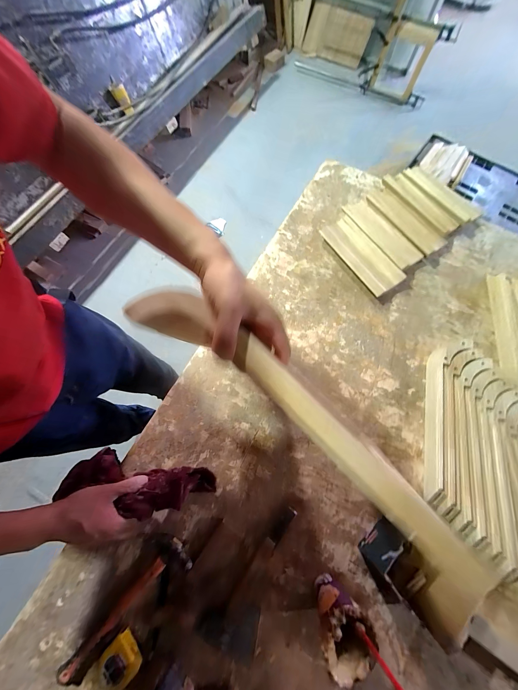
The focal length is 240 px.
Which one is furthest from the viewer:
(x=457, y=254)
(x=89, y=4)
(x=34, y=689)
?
(x=89, y=4)

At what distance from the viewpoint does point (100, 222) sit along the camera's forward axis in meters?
1.55

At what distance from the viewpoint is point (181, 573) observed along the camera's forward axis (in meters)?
0.49

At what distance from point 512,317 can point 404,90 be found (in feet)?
6.92

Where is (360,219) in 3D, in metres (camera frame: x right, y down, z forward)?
(0.318, -0.391, 0.752)

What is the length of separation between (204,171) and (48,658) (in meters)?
2.38

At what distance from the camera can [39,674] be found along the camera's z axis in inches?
17.69

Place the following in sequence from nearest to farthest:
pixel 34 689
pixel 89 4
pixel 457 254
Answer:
pixel 34 689 → pixel 457 254 → pixel 89 4

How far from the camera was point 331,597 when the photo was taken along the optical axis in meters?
0.42

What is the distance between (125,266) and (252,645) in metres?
1.74

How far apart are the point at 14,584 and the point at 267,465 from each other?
1.53 metres

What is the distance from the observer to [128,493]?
41.2 centimetres

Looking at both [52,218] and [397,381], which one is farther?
[52,218]

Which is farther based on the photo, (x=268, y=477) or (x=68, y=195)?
(x=68, y=195)

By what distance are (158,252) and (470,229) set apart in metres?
1.53

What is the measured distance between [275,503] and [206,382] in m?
0.32

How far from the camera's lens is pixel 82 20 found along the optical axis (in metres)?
1.07

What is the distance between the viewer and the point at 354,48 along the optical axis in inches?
69.83

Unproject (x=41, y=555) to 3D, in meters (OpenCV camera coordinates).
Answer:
(-1.074, 1.038, 1.188)

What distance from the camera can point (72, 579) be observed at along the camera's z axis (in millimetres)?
496

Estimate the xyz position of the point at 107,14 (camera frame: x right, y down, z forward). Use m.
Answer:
(-0.707, -1.545, 1.126)

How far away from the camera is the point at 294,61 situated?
1.84 m

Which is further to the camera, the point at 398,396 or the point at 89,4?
the point at 89,4
